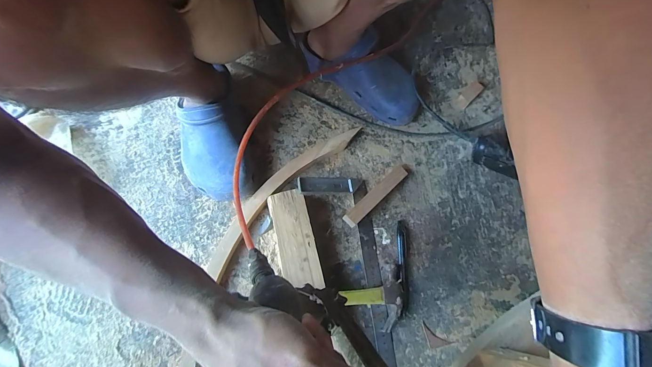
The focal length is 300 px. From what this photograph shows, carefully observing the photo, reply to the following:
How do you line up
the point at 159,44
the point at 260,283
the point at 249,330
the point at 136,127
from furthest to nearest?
the point at 136,127 → the point at 260,283 → the point at 159,44 → the point at 249,330

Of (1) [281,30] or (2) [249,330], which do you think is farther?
(1) [281,30]

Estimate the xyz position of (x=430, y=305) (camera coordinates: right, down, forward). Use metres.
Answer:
(0.162, 0.188, 0.469)

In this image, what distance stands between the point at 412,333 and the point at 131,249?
403mm

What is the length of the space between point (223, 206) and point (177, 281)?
0.307 metres

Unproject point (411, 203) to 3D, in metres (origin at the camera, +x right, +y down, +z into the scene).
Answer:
(0.148, 0.035, 0.524)

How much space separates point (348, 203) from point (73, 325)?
444 mm

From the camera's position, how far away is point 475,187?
0.536m

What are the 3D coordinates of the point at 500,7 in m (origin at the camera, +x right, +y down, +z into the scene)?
(0.095, -0.096, 0.166)

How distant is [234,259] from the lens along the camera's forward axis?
47.3 centimetres

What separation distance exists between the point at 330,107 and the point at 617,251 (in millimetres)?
496

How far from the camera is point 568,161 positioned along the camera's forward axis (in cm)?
14.0

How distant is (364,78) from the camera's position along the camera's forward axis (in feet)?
1.749

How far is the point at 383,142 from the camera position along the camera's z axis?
560 millimetres

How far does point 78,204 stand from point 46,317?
356 mm

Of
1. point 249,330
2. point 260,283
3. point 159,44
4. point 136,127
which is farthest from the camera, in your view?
point 136,127

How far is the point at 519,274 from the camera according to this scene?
1.599 ft

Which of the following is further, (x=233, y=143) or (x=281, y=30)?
(x=233, y=143)

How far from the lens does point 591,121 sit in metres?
0.131

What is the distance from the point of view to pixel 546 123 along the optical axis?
146 mm

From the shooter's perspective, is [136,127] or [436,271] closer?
[436,271]

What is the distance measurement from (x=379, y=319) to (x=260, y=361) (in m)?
0.318

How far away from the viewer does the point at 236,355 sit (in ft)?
0.593
